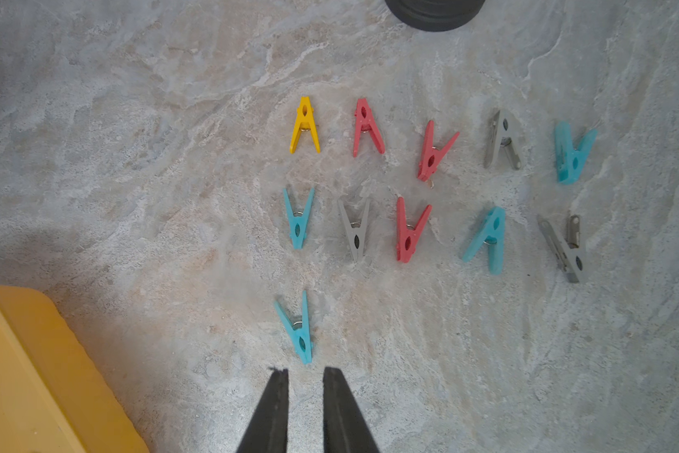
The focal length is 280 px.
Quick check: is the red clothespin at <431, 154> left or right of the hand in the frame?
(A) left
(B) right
B
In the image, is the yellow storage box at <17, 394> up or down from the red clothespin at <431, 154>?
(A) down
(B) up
A
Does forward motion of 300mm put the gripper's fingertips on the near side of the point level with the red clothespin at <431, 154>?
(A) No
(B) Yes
A
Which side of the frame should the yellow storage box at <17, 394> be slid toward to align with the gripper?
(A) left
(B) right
B
